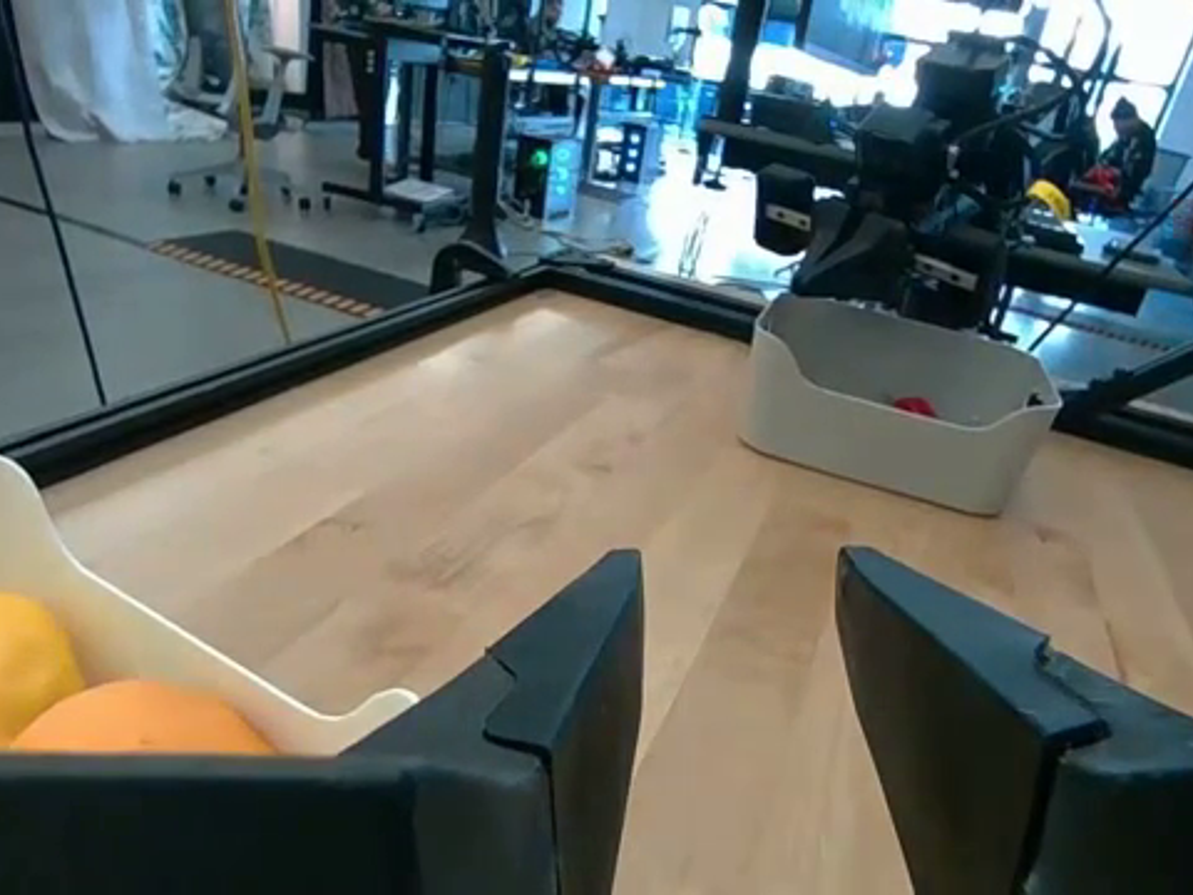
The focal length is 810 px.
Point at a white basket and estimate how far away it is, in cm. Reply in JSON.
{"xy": [846, 359], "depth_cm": 60.9}
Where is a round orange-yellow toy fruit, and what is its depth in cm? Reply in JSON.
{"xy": [127, 717], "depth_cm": 19.3}
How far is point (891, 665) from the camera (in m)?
0.086
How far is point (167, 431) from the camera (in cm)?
41.8
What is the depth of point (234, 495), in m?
0.381
